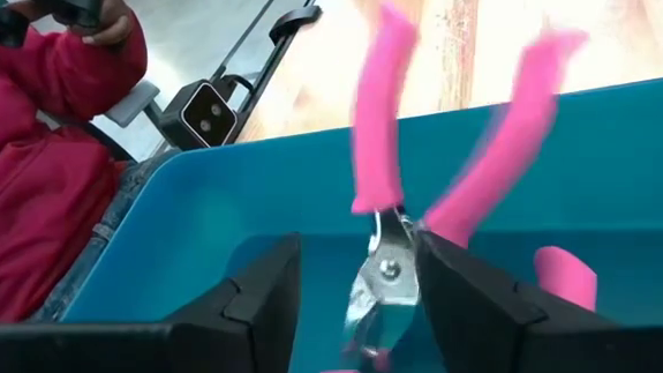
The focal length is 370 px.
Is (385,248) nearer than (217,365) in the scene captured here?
No

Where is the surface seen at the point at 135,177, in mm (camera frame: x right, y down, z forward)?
(-296, -14, 552)

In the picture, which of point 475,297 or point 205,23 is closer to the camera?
point 475,297

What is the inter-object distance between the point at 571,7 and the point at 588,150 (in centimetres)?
17.1

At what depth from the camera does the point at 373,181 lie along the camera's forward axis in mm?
120

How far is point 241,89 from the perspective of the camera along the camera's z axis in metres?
0.34

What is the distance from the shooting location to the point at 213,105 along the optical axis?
11.36 inches

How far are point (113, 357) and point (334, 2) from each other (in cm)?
43.1

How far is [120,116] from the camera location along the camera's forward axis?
24.66 inches

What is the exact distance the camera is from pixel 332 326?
172 mm

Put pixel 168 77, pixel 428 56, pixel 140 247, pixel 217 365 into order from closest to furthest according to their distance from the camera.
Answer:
pixel 217 365
pixel 140 247
pixel 428 56
pixel 168 77

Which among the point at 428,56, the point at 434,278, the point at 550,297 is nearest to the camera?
the point at 550,297

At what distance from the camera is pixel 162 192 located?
7.56 inches

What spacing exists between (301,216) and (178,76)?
2875 millimetres

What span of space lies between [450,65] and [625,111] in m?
0.15

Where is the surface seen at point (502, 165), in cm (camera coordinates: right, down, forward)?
(5.3, -0.7, 11.8)

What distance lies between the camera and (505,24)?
0.867ft

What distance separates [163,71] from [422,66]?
3.10 metres

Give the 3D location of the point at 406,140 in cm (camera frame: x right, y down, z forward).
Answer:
(3.0, -1.9, 15.3)

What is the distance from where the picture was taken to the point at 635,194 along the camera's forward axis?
0.456 ft

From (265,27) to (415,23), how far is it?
8.627 feet

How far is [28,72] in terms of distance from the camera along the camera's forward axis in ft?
1.74

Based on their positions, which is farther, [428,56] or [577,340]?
[428,56]
